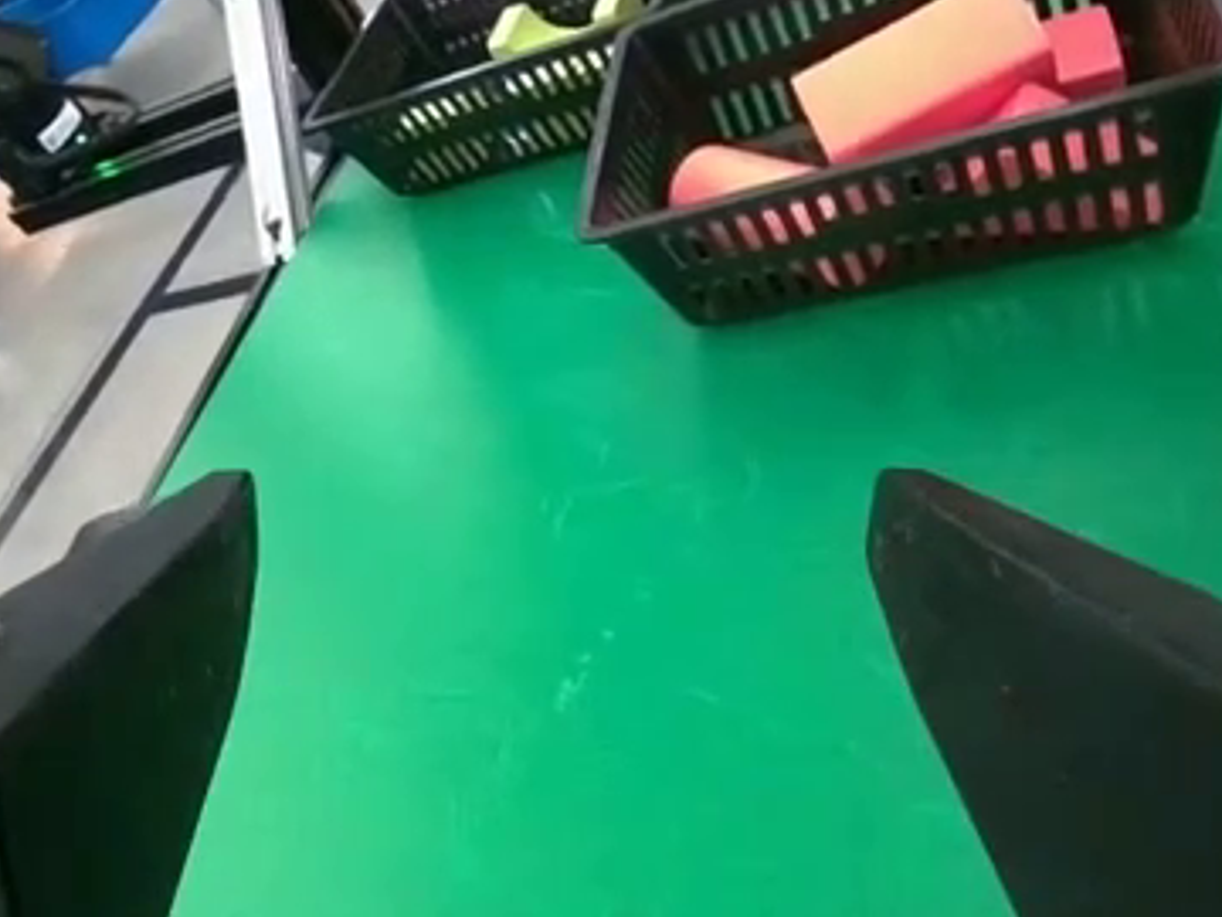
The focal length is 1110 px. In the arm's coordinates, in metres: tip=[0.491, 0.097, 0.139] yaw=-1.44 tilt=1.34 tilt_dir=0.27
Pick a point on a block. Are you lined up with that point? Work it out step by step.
Block: pixel (921, 79)
Going straight down, the gripper lands: below the picture
Gap right in the picture ≈ 0.077 m
Gap up in the picture ≈ 0.184 m
Picture right, in the arm's axes = (cos(yaw), sin(yaw)) = (cos(-1.44), sin(-1.44)) = (0.130, -0.991)
Picture up, in the arm's axes = (-sin(yaw), cos(yaw)) = (0.991, 0.130)
Move = gap right × picture right + gap up × picture up = 0.077 × (0.130, -0.991) + 0.184 × (0.991, 0.130) = (0.192, -0.052) m
Goal = tip + move = (0.491, 0.097) + (0.192, -0.052) = (0.683, 0.045) m
Length of the move = √(0.192² + (-0.052)²) = 0.199 m
Lined up (within 0.02 m)? 0.199 ≥ 0.02, so no
